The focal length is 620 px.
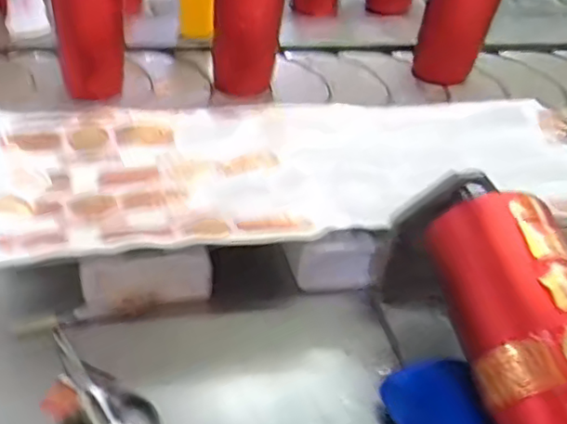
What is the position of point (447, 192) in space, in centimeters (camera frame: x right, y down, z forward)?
(11.9, -1.4, 48.9)

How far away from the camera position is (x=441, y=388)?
0.43 meters

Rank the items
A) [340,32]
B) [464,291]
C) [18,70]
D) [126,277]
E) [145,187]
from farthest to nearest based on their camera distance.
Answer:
[340,32] > [18,70] > [145,187] > [126,277] > [464,291]

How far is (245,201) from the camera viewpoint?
1.894ft

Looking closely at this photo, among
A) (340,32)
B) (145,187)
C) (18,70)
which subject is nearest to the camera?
(145,187)

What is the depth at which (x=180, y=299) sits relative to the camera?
517 mm

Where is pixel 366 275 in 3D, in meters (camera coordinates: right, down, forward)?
(0.068, 0.054, 0.547)

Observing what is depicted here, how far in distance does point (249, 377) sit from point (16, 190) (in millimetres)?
265

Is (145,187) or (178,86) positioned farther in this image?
(178,86)

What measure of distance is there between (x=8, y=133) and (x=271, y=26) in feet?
1.08

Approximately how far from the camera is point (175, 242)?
1.662 ft

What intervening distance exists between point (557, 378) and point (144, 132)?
43.0 cm

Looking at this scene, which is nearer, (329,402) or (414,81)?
(329,402)

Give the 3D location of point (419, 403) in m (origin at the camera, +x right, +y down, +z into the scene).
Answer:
(0.088, 0.127, 0.434)

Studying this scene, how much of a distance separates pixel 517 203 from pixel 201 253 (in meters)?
0.23

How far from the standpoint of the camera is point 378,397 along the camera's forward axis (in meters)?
0.47

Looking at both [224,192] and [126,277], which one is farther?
[224,192]

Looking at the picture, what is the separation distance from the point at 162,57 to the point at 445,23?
36.2cm

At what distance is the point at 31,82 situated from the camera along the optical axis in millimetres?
767

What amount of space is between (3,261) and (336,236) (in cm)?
27.8

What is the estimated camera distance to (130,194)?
1.837 feet

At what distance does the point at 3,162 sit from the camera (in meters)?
0.56

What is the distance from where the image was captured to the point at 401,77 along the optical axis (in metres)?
0.84
